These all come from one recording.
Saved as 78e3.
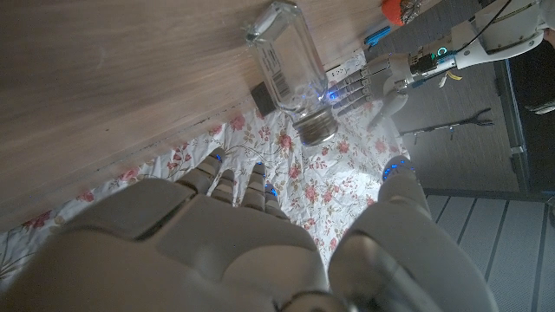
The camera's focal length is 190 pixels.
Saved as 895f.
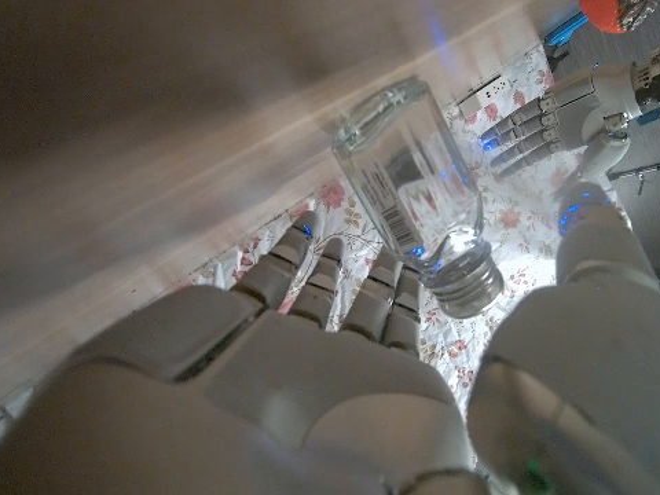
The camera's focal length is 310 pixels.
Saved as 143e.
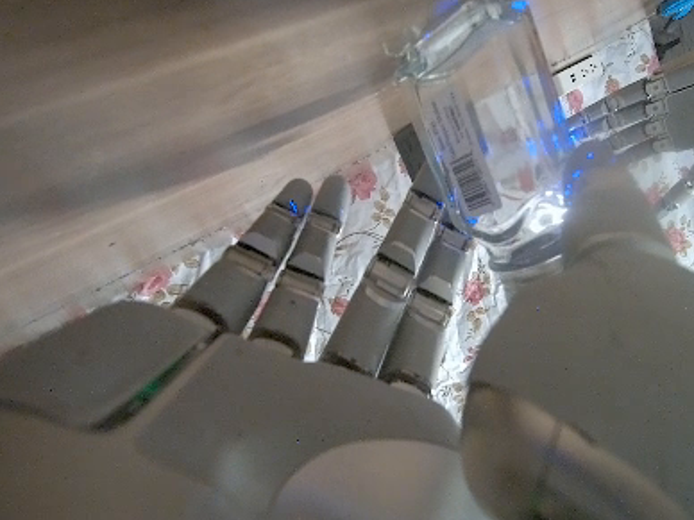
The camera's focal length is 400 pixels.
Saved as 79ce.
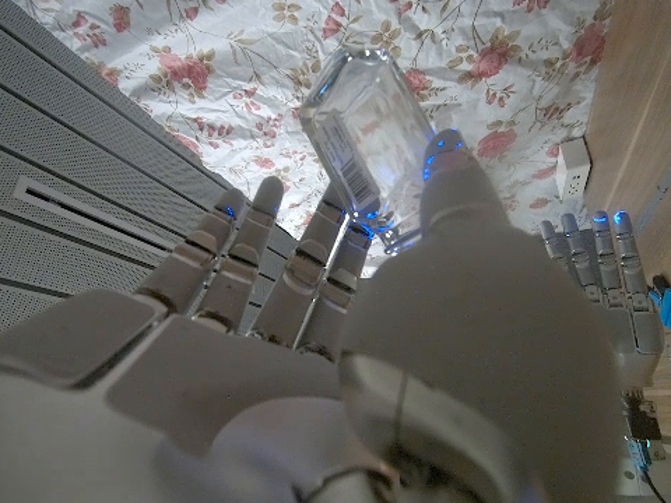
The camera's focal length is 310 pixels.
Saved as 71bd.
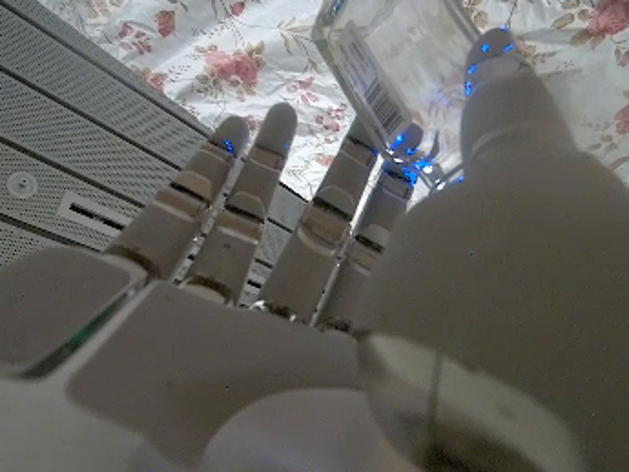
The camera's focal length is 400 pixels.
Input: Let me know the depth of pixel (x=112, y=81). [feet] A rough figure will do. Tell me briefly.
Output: 5 ft, roughly.
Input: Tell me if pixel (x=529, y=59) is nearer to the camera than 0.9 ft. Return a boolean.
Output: False
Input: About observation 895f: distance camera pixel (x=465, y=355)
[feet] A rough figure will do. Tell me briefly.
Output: About 3 ft.
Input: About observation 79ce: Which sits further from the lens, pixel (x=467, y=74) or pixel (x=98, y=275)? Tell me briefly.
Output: Farther: pixel (x=98, y=275)
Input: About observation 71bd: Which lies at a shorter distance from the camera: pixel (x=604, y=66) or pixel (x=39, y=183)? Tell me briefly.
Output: It looks like pixel (x=604, y=66) is nearer.
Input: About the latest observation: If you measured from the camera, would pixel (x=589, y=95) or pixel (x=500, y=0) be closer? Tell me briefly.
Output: I'd say pixel (x=500, y=0).
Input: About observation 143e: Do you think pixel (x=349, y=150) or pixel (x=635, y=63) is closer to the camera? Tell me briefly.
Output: Pixel (x=349, y=150), I think.
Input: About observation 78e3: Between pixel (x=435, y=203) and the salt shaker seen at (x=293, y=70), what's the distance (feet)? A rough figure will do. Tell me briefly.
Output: Looks like 8 ft.
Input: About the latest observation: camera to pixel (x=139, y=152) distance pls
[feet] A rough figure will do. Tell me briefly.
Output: 5 ft or so.
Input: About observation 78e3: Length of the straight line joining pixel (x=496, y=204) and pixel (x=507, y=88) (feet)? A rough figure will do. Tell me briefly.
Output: I get 3 ft.
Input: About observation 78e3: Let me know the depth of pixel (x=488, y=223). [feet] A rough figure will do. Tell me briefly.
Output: The depth is 5 ft.
